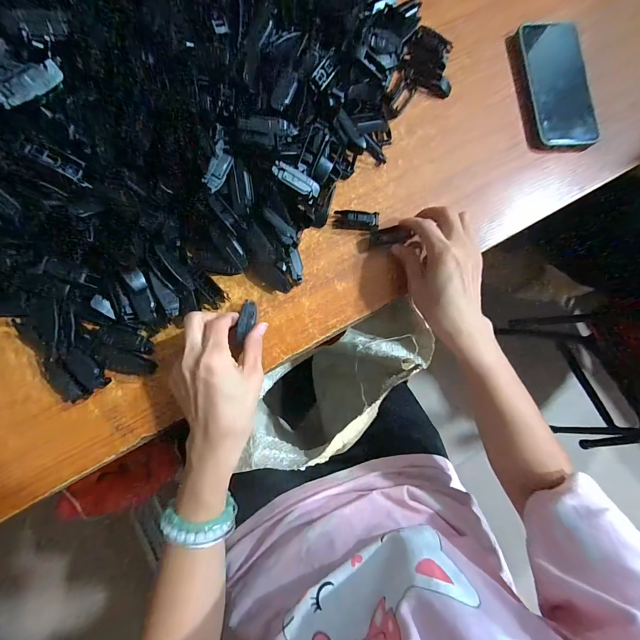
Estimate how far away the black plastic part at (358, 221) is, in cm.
33.6
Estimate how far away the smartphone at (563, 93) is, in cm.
37.5
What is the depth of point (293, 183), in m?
0.293
